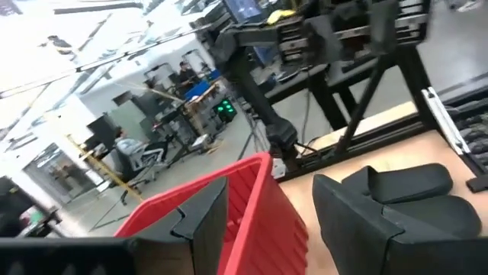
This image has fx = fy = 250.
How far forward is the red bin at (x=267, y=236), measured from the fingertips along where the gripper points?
21.8 cm

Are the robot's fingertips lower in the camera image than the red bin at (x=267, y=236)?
no

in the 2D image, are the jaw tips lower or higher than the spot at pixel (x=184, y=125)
lower

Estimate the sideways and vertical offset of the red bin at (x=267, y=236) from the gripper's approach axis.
right 2.3 cm, down 22.0 cm

